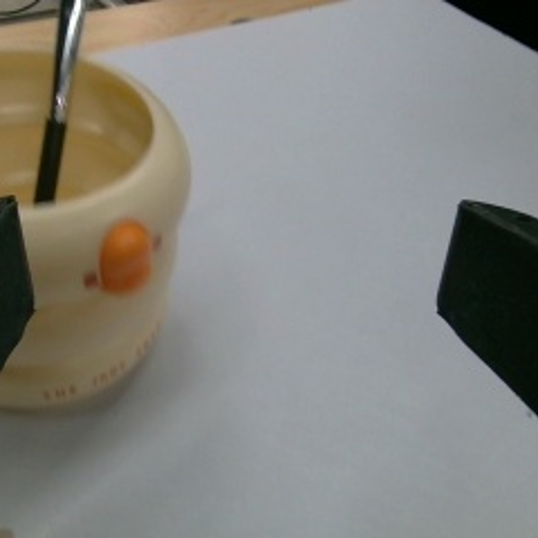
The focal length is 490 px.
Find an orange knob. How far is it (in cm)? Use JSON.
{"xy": [128, 256], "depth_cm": 12.7}
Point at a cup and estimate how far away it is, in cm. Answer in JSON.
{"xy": [70, 243], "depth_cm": 12.1}
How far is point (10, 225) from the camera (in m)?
0.088
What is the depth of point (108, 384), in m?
0.186
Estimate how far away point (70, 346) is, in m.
0.150
